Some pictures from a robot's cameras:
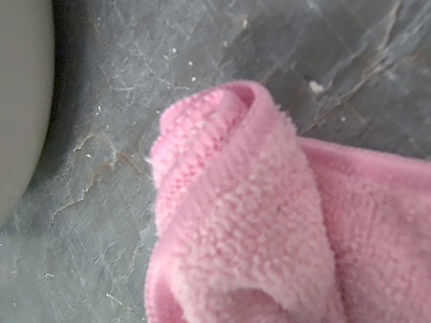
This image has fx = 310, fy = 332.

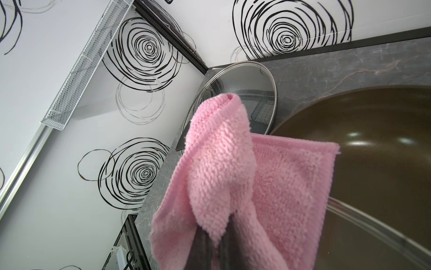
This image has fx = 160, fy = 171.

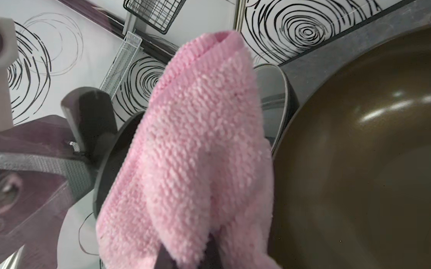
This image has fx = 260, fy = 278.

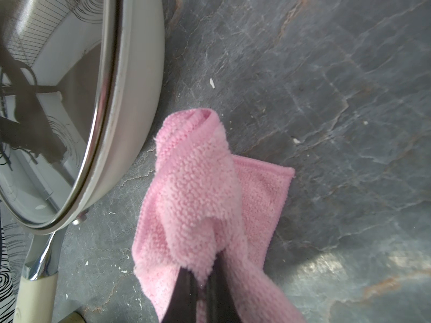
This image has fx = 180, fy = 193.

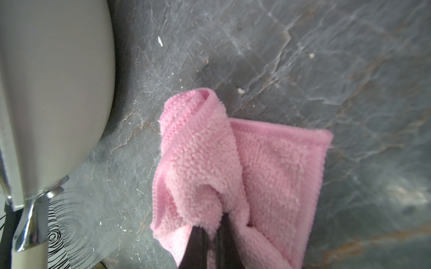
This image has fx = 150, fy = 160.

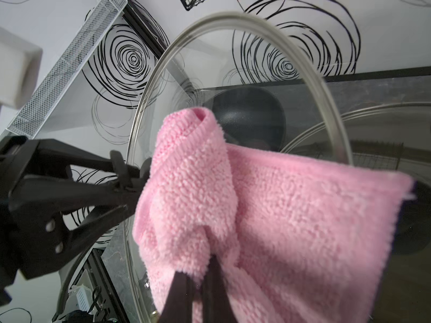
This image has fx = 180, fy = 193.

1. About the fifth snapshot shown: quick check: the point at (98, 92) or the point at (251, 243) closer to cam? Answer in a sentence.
The point at (251, 243) is the nearer one.
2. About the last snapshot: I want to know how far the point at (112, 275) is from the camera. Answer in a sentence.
The point at (112, 275) sits about 21.4 inches away.
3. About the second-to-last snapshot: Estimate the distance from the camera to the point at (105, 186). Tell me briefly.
Somewhere near 9.4 inches.
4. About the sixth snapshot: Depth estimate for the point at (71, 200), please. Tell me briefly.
4.2 inches or so.
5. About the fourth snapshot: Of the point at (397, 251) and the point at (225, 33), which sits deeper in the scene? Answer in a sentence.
It would be the point at (225, 33).
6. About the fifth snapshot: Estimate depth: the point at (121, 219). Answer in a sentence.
That's 8.9 inches.
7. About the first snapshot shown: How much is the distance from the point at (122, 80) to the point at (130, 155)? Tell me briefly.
About 1.3 inches, straight-line.
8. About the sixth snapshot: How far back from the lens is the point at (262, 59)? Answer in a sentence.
Its depth is about 21.4 inches.
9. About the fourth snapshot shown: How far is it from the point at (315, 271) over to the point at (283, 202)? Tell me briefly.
Approximately 1.9 inches.
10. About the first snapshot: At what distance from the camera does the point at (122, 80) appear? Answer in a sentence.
The depth is 6.0 inches.
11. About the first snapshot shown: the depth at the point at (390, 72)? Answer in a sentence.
Its depth is about 2.8 inches.
